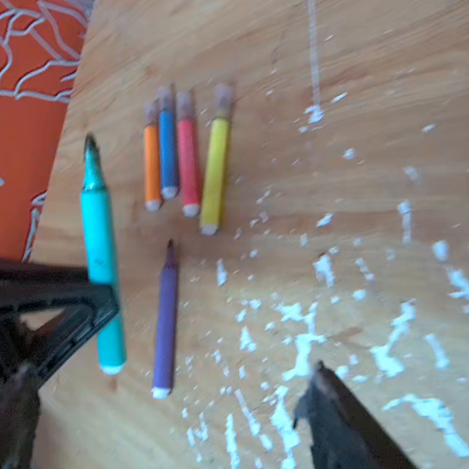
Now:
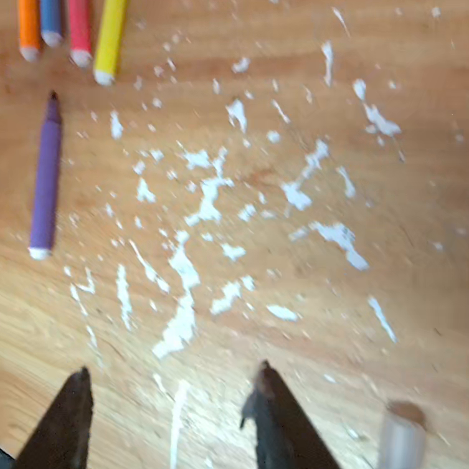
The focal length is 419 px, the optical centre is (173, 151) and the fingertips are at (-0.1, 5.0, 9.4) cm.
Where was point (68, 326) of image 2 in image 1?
out of view
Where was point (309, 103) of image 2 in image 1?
[391, 262]
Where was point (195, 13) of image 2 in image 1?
[282, 170]
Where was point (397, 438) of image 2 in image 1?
out of view
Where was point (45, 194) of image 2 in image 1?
[166, 335]
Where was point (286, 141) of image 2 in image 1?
[372, 300]
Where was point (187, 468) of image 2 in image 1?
out of view
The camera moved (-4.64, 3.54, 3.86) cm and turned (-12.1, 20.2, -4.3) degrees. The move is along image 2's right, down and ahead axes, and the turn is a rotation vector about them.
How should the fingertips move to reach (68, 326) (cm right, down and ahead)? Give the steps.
Match in image 1: out of view, so can't triangulate
Depth ≈ 29.3 cm
Right of the camera ≈ -7.3 cm
Down from the camera ≈ 11.4 cm
Offset = (right, down, depth) − fingertips = (-7.3, 11.4, 29.3) − (-0.1, 5.0, 9.4) = (-7.2, 6.4, 19.9) cm
Between the fingers? no
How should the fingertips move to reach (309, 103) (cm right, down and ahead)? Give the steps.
Match in image 1: (391, 262)
Lens distortion: small
With the camera's turn undone = (391, 262) rotated by (12.1, -20.2, 4.3) degrees = (218, 173)
Disparity in x = 218 − 309 = -91 px
Pixels from centre = 218 − 173 = 45 px
Depth = (focal length × move right − pixels from centre × move ahead) ÷ disparity = (419 × (-4.64) − 45 × 3.86) ÷ (-91) = (-1944.16 − 173.7) ÷ (-91) = -2117.86 ÷ (-91) = 23.3 cm
Right of the camera ≈ 7.6 cm
Down from the camera ≈ -2.5 cm
Offset = (right, down, depth) − fingertips = (7.6, -2.5, 23.3) − (-0.1, 5.0, 9.4) = (7.7, -7.5, 13.9) cm
Between the fingers? no
